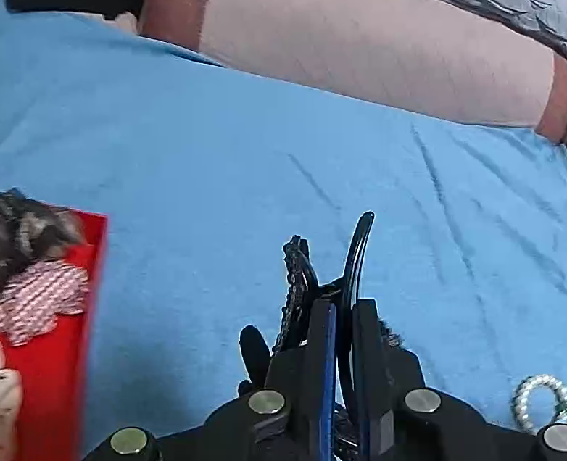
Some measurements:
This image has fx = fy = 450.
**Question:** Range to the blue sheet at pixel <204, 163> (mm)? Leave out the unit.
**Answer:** 448

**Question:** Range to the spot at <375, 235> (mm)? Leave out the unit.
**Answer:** 443

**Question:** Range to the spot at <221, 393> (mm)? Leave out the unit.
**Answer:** 287

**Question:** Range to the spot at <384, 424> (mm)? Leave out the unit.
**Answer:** 71

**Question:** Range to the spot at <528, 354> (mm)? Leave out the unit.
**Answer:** 373

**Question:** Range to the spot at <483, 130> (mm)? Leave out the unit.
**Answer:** 699

